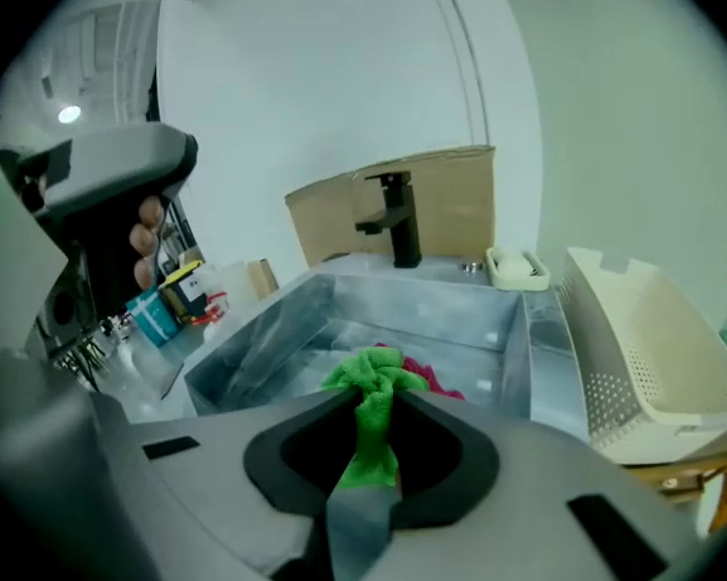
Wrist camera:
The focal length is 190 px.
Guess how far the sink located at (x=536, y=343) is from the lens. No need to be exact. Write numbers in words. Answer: fifteen centimetres
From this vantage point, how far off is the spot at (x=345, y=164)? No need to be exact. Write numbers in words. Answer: forty-four centimetres
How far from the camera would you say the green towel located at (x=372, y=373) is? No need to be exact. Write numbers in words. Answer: ten centimetres
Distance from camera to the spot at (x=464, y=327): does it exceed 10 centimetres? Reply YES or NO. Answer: YES
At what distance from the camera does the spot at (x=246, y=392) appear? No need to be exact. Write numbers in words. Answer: thirty-two centimetres
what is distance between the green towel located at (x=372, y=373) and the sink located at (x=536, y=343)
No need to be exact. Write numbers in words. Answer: eighteen centimetres
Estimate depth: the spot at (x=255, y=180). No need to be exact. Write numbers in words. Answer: sixty-seven centimetres
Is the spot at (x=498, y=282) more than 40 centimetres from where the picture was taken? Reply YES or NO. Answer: NO
